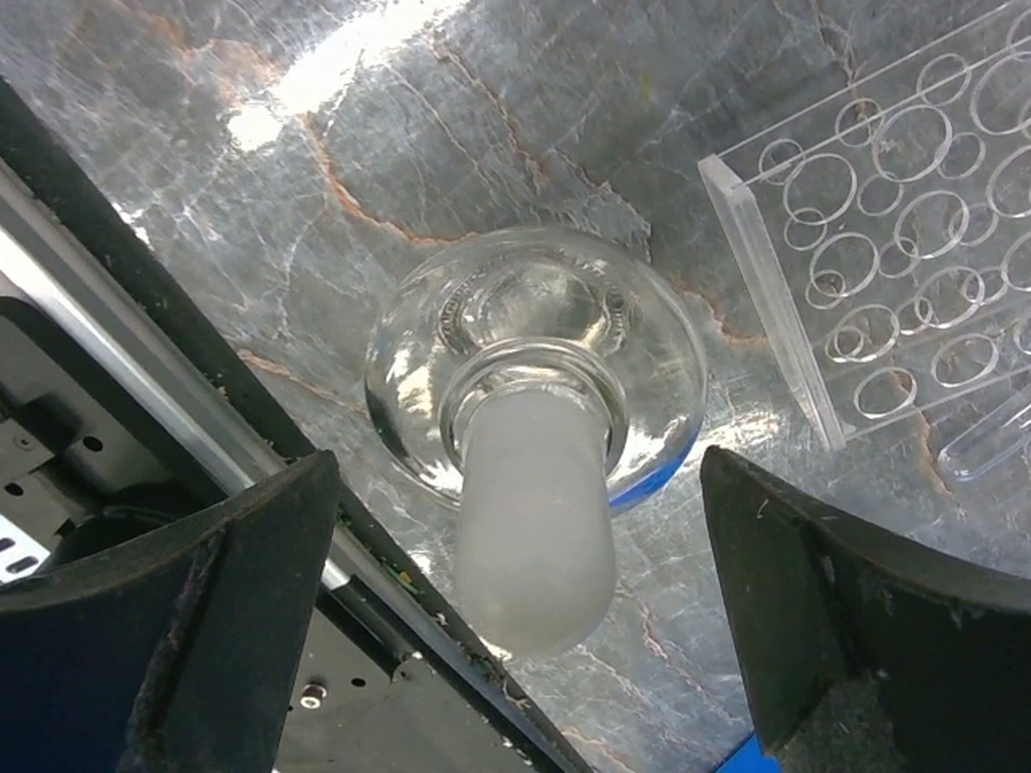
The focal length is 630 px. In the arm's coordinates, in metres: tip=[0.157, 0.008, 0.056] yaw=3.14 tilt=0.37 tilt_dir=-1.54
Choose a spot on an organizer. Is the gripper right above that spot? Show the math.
Organizer: pixel (875, 213)
Going straight down, the gripper lands at: (521, 368)
Gap right in the picture ≈ 0.094 m
Gap up in the picture ≈ 0.047 m
Picture right, in the arm's axes = (cos(yaw), sin(yaw)) = (cos(3.14), sin(3.14)) = (-1.000, 0.002)
Picture up, in the arm's axes = (-sin(yaw), cos(yaw)) = (-0.002, -1.000)
Move = gap right × picture right + gap up × picture up = 0.094 × (-1.000, 0.002) + 0.047 × (-0.002, -1.000) = (-0.094, -0.047) m
Goal = tip + move = (0.157, 0.008) + (-0.094, -0.047) = (0.063, -0.039) m
Distance to move = √((-0.094)² + (-0.047)²) = 0.105 m
Lined up (within 0.02 m)? 0.105 ≥ 0.02, so no
